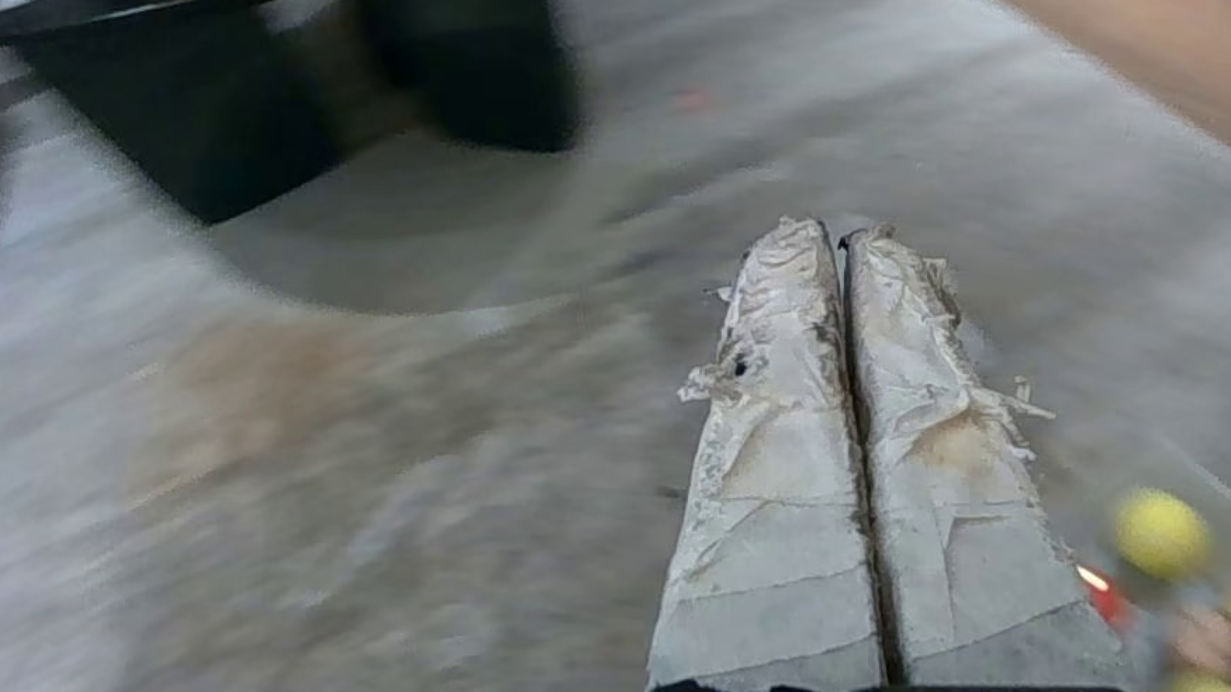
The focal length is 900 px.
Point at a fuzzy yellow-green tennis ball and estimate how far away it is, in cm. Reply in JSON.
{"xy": [1165, 536], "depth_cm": 71.9}
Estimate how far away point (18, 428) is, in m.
1.05
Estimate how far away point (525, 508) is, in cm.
88.5
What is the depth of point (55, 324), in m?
1.17
